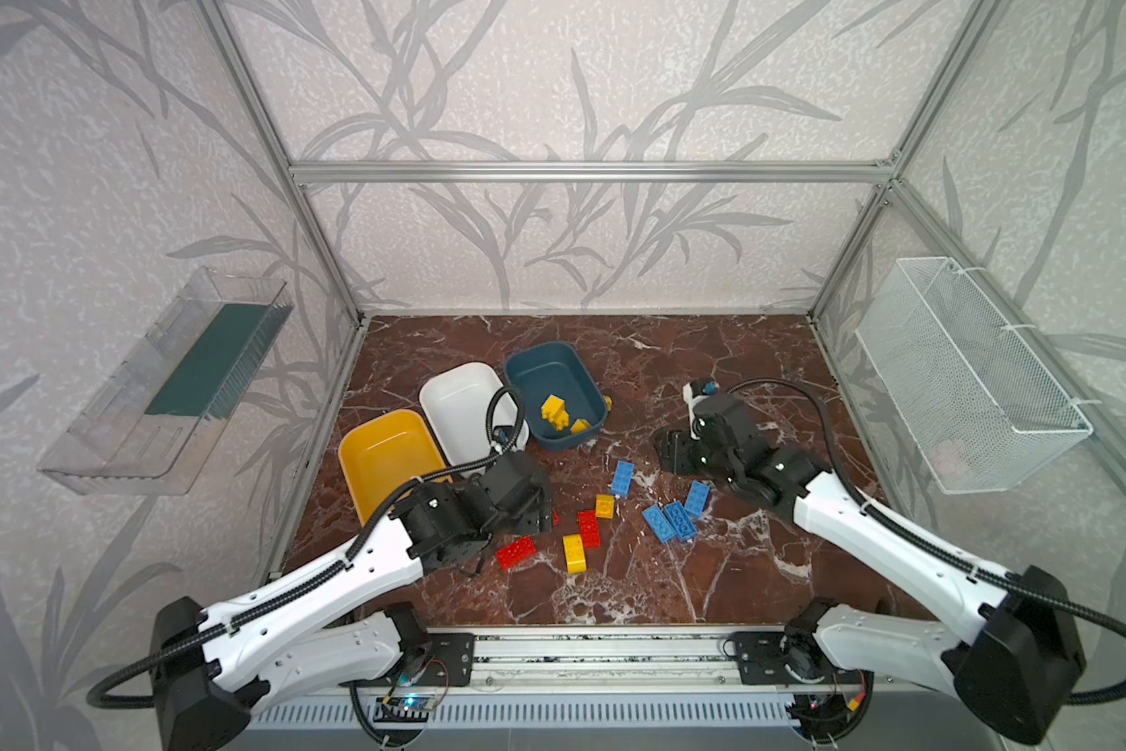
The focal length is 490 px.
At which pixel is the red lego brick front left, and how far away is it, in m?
(522, 549), 0.843 m
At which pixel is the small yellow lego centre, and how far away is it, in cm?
(604, 509), 89.4 cm
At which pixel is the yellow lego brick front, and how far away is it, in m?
(574, 548), 0.843 m
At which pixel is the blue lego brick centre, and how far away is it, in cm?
(623, 478), 93.5 cm
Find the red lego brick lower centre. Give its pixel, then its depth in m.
(590, 528), 0.863 m
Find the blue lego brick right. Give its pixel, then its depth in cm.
(696, 501), 90.3 cm
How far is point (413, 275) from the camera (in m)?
1.187
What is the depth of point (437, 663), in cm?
74.1
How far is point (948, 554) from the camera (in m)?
0.452
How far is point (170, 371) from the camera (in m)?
0.692
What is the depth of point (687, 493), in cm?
91.5
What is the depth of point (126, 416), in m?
0.631
